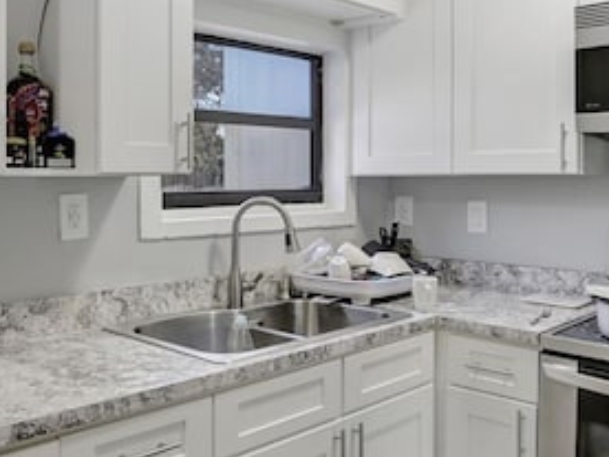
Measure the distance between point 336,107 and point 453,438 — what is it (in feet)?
4.54

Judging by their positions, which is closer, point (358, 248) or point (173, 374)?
point (173, 374)

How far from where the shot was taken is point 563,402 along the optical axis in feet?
6.79

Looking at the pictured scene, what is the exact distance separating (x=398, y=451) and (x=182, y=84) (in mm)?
1279

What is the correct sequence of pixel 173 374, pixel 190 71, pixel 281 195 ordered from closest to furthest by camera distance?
pixel 173 374 → pixel 190 71 → pixel 281 195

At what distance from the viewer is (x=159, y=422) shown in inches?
60.1

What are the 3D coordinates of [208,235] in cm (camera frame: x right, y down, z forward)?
(-33, 2, 239)

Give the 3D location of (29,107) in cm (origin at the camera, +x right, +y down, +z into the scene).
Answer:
(-69, -31, 172)

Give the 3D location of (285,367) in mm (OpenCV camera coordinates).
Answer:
(-50, 344, 1796)

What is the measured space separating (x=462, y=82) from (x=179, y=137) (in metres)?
1.18

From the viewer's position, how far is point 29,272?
1936 mm

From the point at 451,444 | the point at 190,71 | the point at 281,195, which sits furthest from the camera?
the point at 281,195

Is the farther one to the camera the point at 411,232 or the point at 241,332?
the point at 411,232

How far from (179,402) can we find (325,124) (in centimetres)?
170

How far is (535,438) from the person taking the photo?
2.15 metres

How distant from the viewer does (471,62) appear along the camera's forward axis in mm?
2560

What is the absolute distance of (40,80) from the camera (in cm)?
181

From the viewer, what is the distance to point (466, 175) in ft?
9.01

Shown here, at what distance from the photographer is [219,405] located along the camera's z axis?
5.44ft

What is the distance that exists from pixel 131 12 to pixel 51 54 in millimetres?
246

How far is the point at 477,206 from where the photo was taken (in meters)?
2.89

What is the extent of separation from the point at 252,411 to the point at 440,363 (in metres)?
0.83

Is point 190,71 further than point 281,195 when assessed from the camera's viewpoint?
No
